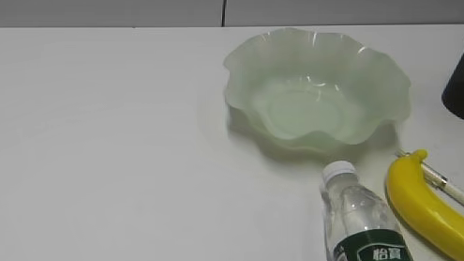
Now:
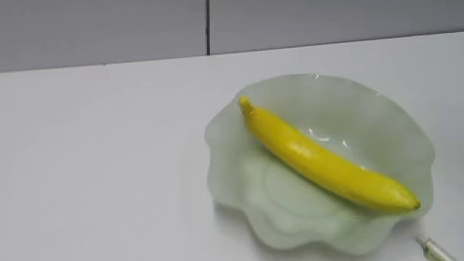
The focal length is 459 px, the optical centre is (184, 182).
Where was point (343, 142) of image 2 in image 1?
[336, 86]
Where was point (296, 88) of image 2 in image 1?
[299, 40]
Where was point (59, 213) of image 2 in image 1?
[94, 122]
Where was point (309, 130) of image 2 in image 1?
[308, 77]
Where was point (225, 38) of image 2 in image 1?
[237, 14]
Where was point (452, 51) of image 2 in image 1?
[424, 36]
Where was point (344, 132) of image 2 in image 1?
[337, 81]
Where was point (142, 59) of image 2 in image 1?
[166, 27]
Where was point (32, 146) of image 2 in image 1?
[70, 78]
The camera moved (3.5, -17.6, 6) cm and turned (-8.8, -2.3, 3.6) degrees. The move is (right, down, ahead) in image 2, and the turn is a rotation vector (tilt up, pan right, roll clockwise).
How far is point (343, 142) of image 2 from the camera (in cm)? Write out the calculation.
In image 1: (336, 86)
Lens distortion: small
With the camera's turn undone = (336, 86) rotated by (8.8, 2.3, -3.6) degrees = (356, -3)
Disparity in y = -3 - 142 = -145 px
Pixels from centre = -3 - 182 = -185 px
Depth = (focal length * move down - pixels from centre * move ahead) / disparity = (459 * (-17.6) - (-185) * 6) / (-145) = (-8078.4 - (-1110)) / (-145) = -6968.4 / (-145) = 48.1 cm
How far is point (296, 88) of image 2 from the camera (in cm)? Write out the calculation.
In image 1: (299, 40)
Lens distortion: small
With the camera's turn undone = (299, 40) rotated by (8.8, 2.3, -3.6) degrees = (315, -52)
Disparity in y = -52 - 88 = -140 px
Pixels from centre = -52 - 182 = -234 px
Depth = (focal length * move down - pixels from centre * move ahead) / disparity = (459 * (-17.6) - (-234) * 6) / (-140) = (-8078.4 - (-1404)) / (-140) = -6674.4 / (-140) = 47.7 cm
